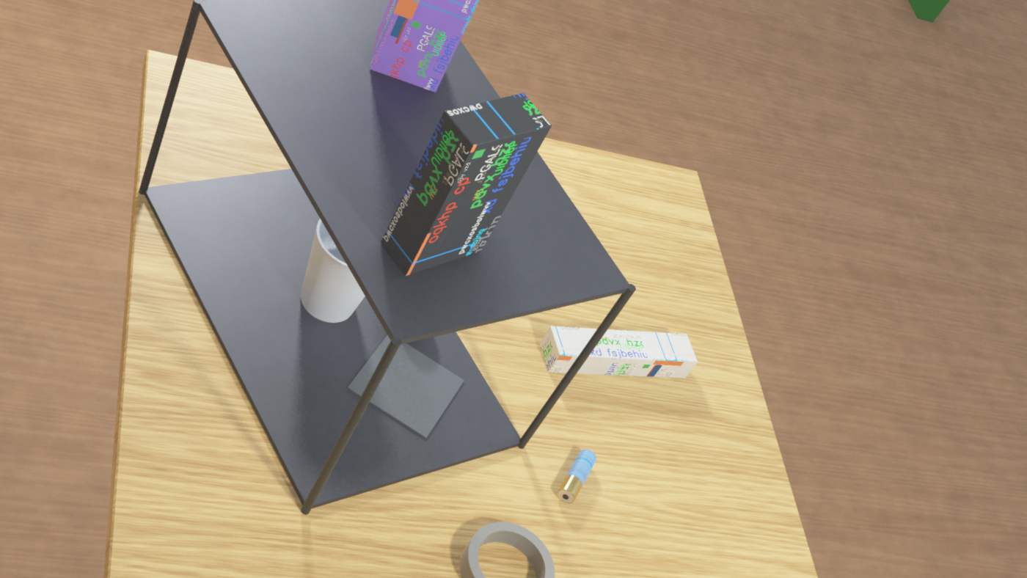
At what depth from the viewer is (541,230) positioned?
4.430ft

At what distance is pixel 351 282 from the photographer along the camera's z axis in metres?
1.476

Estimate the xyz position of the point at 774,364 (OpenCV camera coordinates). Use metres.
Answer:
(0.586, 0.169, 3.040)

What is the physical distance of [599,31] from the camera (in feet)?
11.941

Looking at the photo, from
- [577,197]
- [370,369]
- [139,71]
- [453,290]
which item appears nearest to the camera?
[453,290]

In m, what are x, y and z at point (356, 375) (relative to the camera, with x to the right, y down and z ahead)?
(-0.174, 0.097, 1.502)

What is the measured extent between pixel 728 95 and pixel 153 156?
2411mm

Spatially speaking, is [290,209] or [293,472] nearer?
[293,472]

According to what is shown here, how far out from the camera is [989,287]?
358.1 cm

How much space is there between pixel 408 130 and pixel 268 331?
0.964ft

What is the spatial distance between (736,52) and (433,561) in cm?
272.8

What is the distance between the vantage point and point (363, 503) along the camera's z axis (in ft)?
4.620

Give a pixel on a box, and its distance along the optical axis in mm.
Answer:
(464, 181), 1161 mm

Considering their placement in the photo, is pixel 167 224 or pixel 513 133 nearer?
pixel 513 133

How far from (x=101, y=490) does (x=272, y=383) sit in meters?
0.869

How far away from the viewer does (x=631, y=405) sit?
1.652 meters

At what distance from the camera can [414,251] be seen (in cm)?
121.6

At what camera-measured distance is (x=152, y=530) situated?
50.94 inches
